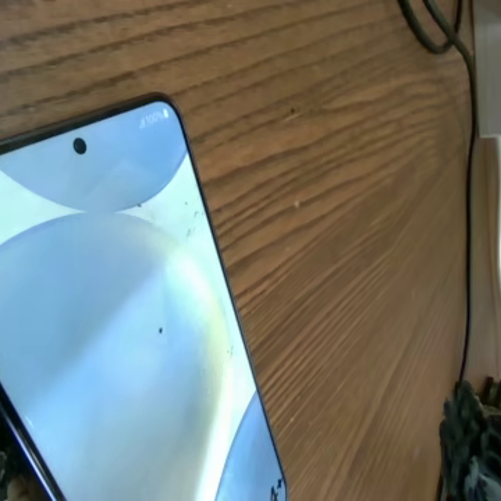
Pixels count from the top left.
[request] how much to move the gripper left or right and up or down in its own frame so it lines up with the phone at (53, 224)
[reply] Left 3.7 centimeters, then up 3.5 centimeters
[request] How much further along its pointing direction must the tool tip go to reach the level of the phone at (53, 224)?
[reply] 1.7 centimeters
